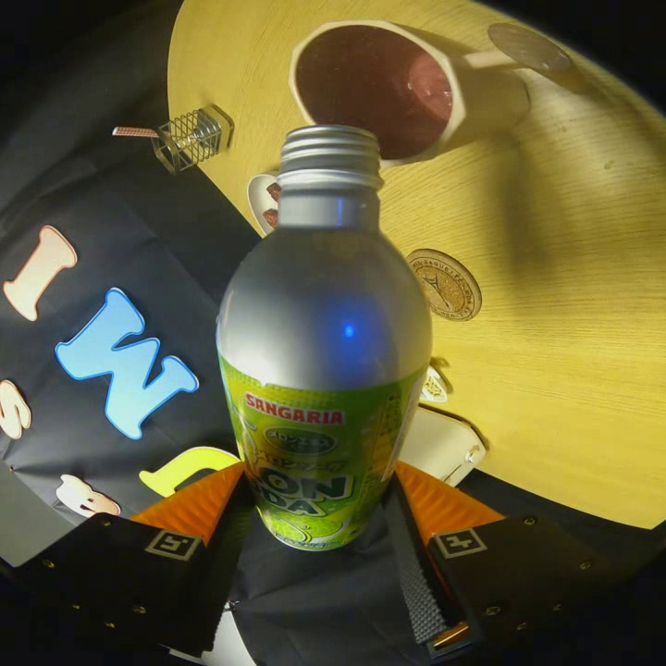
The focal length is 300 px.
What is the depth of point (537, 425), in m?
0.356
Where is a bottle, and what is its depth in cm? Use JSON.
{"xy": [325, 313], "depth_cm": 6.8}
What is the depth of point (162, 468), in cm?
70.2
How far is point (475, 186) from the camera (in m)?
0.192
